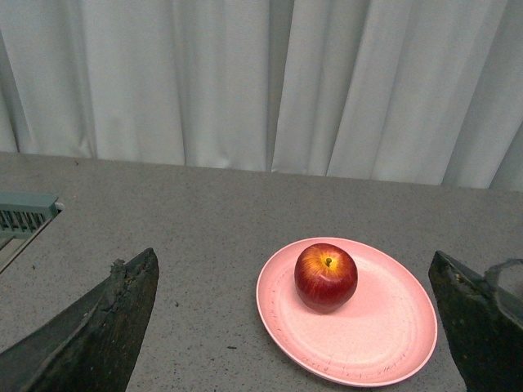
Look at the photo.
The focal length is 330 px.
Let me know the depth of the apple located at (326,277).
39 cm
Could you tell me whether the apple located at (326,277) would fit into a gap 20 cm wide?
yes
